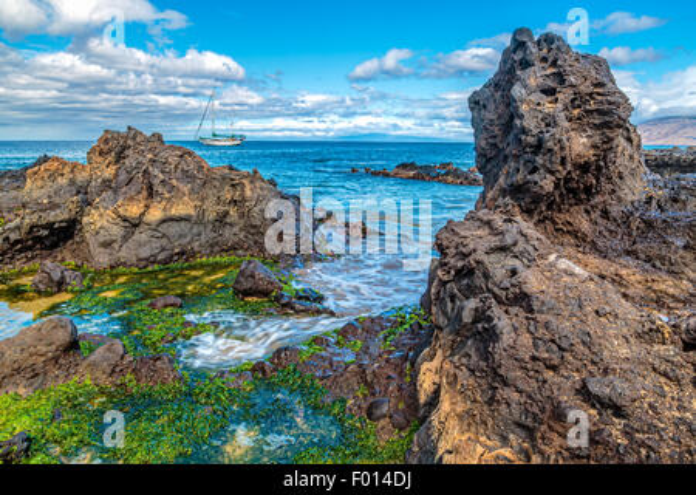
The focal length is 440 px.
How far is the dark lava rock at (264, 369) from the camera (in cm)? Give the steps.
Edges: (251, 366), (275, 372)
Physical size ~ 34.8 cm
Apparent size = sqrt((275 - 251)**2 + (372 - 366)**2) = 25 px
Depth = focal length * physical size / apparent size = 440 * 34.8 / 25 = 612.5 cm
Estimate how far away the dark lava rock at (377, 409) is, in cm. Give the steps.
Edges: (365, 409), (389, 409)
Physical size ~ 26.3 cm
Apparent size = 389 - 365 = 24 px
Depth = focal length * physical size / apparent size = 440 * 26.3 / 24 = 482.2 cm
